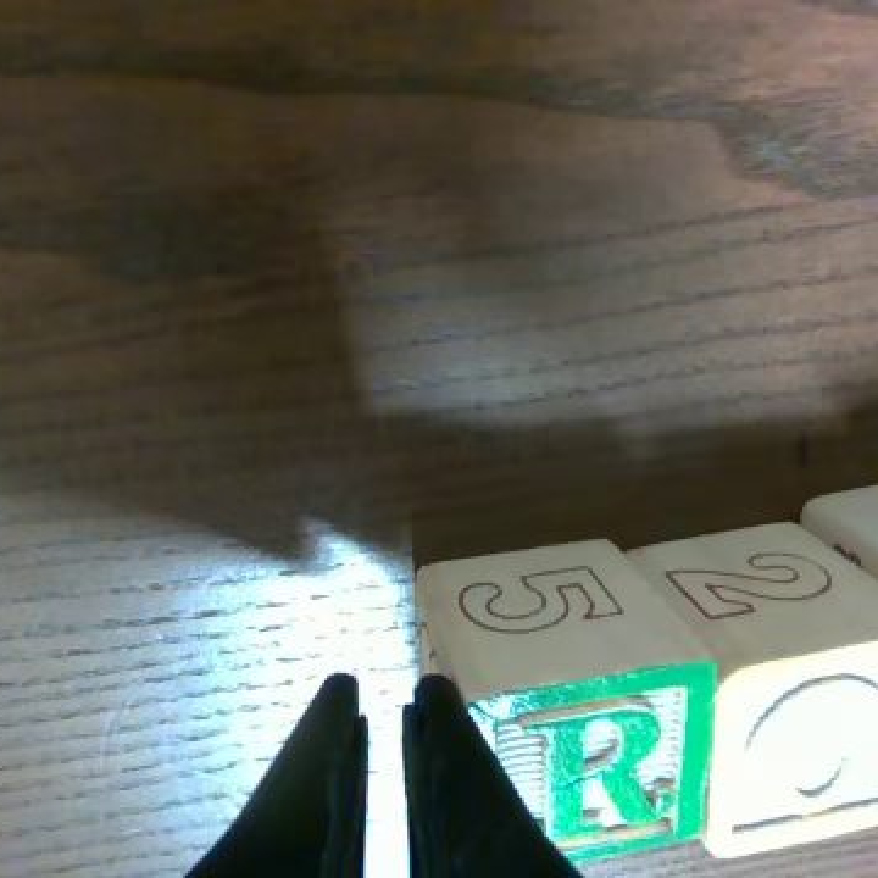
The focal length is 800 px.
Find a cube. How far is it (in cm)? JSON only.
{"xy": [830, 654], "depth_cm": 9.1}
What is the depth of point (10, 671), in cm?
11.0
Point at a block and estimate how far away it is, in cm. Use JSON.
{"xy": [576, 662], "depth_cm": 8.9}
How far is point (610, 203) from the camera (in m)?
0.101
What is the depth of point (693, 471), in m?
0.116
